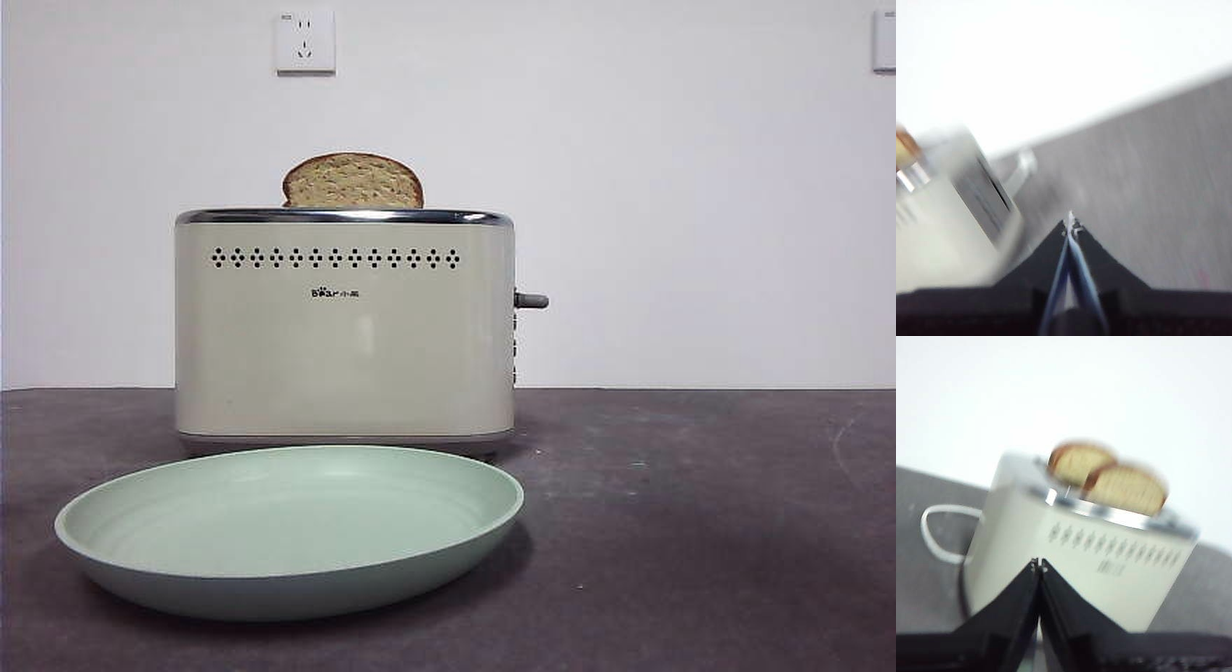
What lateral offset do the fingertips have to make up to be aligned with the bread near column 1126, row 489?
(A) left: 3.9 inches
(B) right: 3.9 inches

(B) right: 3.9 inches

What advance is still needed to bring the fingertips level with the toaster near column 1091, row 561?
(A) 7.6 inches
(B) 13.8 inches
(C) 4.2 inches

(A) 7.6 inches

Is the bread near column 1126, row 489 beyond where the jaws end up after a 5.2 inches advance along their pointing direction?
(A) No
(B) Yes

(B) Yes

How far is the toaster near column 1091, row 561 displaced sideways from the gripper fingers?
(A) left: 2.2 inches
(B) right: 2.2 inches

(B) right: 2.2 inches

